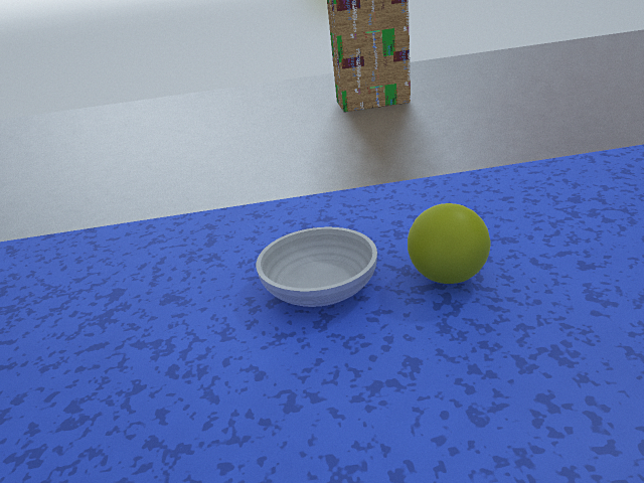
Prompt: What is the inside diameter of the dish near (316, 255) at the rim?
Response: about 3.2 inches

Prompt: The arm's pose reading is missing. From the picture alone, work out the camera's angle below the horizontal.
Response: about 29 degrees

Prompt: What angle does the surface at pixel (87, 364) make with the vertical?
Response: about 90 degrees

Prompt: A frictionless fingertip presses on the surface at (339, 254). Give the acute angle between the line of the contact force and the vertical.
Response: about 44 degrees

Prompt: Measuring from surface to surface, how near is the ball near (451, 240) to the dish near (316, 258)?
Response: about 0.9 inches

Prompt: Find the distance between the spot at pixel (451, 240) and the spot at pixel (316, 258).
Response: about 4.7 inches

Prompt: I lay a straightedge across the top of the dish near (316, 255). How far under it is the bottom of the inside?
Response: about 0.9 inches

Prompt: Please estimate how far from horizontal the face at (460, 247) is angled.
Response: about 65 degrees

